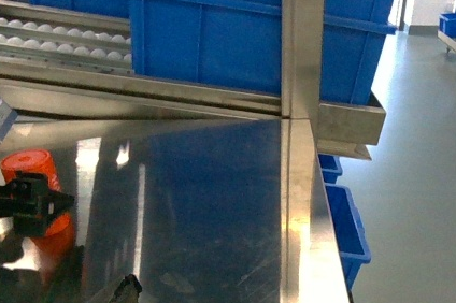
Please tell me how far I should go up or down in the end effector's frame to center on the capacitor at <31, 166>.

11.8 centimeters down

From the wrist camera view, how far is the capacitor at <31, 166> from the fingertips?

approx. 40.0 centimeters

